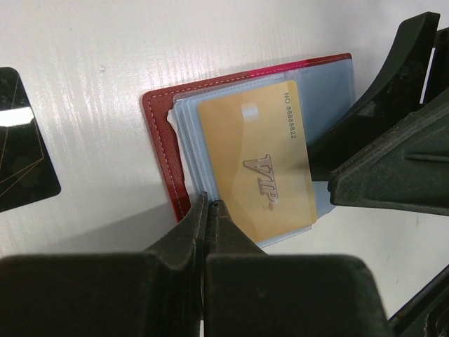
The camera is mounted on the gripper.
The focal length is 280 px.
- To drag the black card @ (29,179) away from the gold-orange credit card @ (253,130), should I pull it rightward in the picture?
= no
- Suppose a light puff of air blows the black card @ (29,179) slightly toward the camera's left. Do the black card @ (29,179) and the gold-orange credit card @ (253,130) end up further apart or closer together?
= further apart
